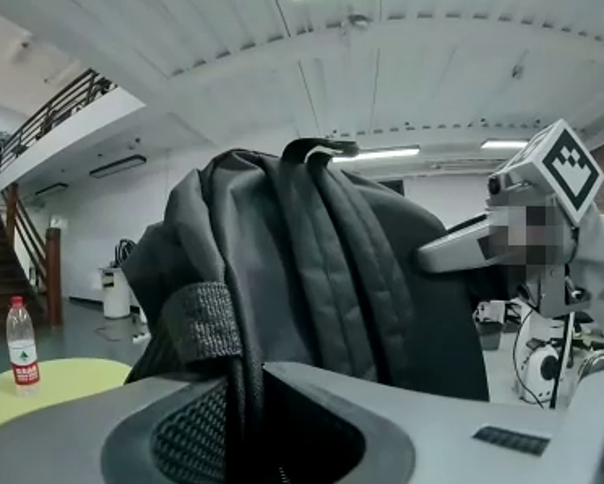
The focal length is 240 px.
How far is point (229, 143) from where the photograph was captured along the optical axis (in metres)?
3.209

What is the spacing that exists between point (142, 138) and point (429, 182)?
218.08 inches

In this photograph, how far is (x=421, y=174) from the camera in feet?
16.249

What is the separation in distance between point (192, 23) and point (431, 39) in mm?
1902

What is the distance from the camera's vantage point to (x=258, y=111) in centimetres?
279.1

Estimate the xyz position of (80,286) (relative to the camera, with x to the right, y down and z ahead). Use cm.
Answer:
(-444.6, 94.6, 370.6)

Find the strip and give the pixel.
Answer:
(257,466)

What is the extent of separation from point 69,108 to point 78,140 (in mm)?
1228

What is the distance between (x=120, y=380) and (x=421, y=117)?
13.510ft

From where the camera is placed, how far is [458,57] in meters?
1.933

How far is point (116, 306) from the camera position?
2985 mm

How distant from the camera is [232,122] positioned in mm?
2966

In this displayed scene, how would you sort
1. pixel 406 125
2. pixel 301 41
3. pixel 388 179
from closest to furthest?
pixel 301 41 < pixel 406 125 < pixel 388 179

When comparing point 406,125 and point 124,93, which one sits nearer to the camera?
point 124,93

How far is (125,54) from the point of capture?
53.62 inches

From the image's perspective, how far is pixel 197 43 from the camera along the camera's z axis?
1.585 meters

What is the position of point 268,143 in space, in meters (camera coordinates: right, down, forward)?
(-0.418, -1.318, 3.114)

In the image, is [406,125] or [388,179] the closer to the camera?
[406,125]
